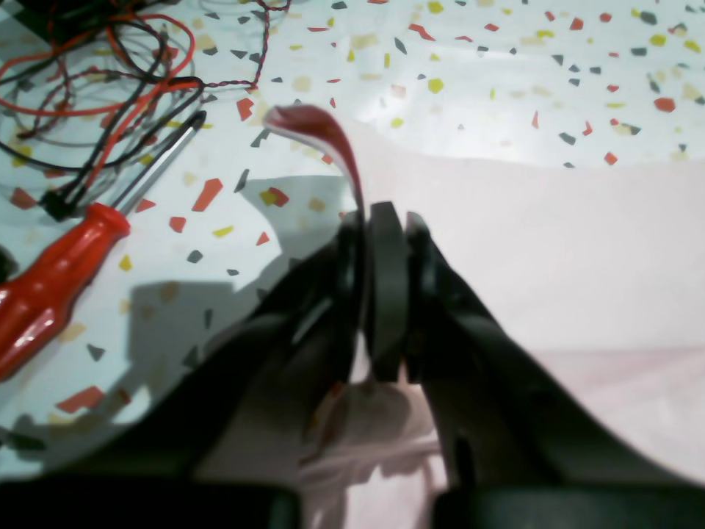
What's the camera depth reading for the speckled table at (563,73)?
~244mm
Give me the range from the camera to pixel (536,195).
~199mm
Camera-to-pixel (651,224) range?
~193mm
